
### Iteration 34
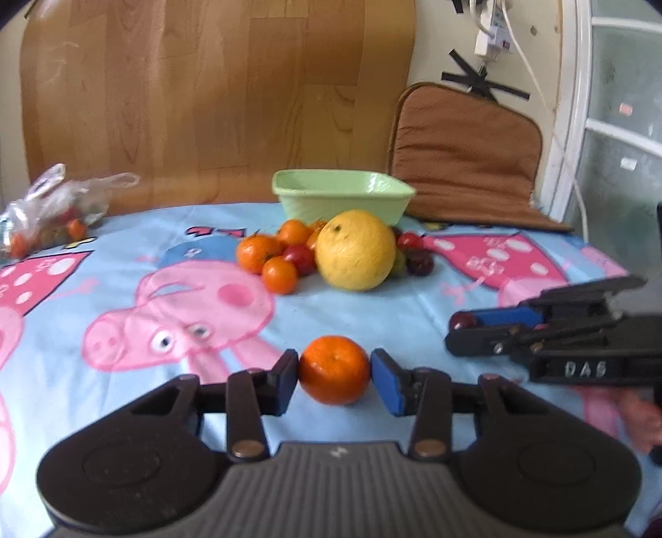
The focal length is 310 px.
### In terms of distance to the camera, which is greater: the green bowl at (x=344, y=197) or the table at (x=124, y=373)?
the green bowl

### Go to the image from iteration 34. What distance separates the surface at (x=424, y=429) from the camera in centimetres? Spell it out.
seven centimetres

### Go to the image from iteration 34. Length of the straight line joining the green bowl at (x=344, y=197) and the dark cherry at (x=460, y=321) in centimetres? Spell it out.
nineteen centimetres


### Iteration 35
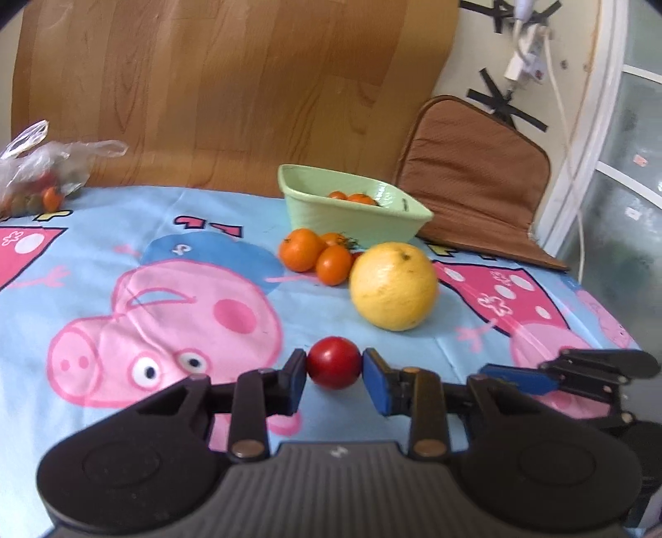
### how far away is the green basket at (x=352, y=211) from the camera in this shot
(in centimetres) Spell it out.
twenty-nine centimetres

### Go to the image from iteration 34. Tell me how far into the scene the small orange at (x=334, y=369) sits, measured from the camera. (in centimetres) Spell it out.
fourteen centimetres

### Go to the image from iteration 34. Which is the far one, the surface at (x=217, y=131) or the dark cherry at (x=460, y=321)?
the surface at (x=217, y=131)


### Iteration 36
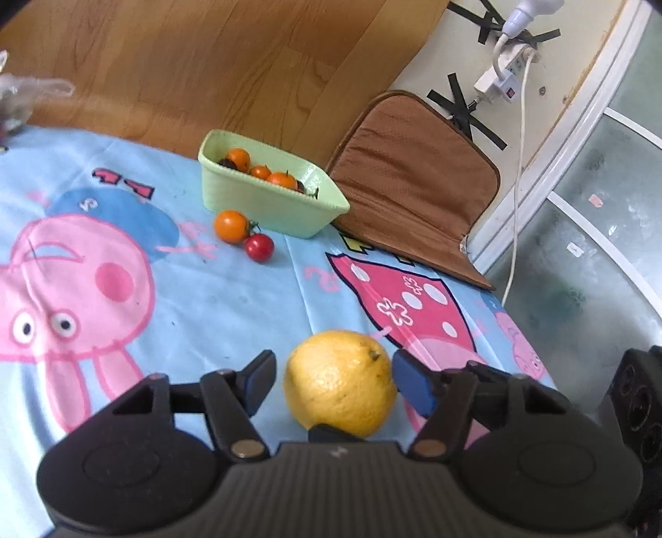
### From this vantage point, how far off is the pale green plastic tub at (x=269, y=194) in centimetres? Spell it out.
twenty-seven centimetres

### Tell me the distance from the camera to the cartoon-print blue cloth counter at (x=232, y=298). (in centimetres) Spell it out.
twenty-one centimetres

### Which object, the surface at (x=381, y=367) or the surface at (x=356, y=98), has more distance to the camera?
the surface at (x=356, y=98)

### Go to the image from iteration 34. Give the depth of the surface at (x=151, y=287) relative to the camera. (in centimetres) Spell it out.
twenty-four centimetres

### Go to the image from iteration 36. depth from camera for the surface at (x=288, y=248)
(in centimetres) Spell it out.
thirty centimetres

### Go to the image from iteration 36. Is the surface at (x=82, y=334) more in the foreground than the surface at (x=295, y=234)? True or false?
true

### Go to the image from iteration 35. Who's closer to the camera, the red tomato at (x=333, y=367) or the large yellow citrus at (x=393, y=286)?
the red tomato

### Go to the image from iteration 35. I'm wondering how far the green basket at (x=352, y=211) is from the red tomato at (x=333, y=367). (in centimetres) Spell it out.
eighteen centimetres

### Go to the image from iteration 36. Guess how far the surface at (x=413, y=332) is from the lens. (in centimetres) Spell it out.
thirty centimetres

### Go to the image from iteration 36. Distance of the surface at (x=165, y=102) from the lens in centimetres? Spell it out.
thirty-four centimetres

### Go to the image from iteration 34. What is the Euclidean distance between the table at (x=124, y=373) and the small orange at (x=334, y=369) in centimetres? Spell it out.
fourteen centimetres

